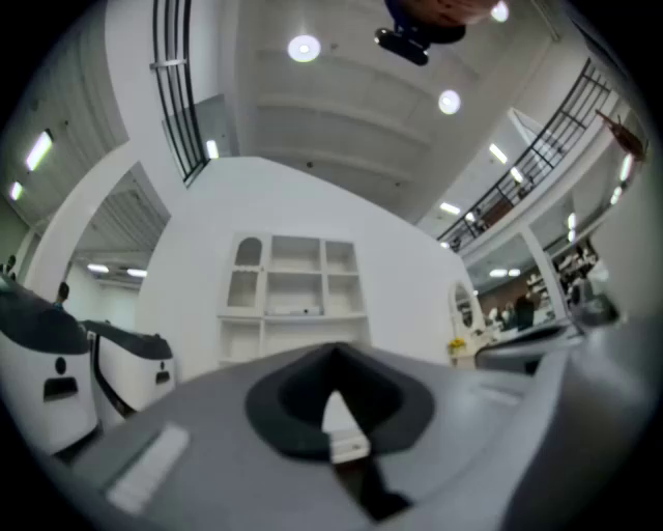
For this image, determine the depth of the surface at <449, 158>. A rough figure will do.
155 inches
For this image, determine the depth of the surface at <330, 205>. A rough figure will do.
73 inches
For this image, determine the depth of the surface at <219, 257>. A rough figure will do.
48 inches
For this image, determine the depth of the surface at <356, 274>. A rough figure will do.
47 inches
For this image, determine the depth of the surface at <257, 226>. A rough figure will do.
57 inches
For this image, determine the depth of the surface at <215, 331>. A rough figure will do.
30 inches
